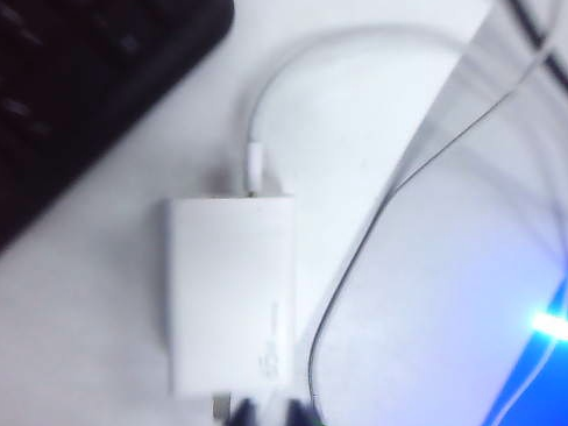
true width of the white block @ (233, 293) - 43 mm
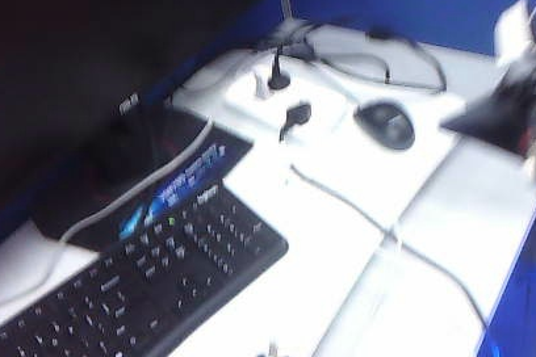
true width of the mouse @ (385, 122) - 57 mm
